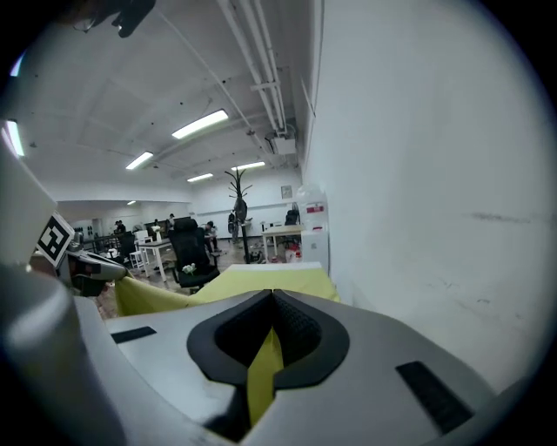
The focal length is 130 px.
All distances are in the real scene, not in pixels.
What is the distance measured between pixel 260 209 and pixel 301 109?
399.0 centimetres

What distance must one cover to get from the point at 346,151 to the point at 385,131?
36.4 centimetres

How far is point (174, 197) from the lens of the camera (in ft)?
15.28

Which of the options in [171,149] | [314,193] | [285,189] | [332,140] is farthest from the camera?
[285,189]

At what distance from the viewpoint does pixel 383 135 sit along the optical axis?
316 millimetres

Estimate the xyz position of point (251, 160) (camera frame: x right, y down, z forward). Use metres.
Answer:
(-0.944, -2.388, 4.602)

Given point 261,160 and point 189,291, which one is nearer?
point 189,291

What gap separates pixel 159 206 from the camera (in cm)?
475.9

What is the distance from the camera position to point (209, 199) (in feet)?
17.26

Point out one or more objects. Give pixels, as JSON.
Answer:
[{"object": "yellow strip", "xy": [263, 370]}]

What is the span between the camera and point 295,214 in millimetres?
4158

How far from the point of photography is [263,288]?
1.830 ft

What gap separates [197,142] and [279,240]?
3896mm

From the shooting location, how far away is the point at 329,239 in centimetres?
131.4

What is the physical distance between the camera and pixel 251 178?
17.329ft

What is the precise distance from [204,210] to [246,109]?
435.0 centimetres

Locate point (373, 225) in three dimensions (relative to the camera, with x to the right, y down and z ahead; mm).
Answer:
(402, 2, 478)

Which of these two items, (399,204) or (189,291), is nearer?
(399,204)
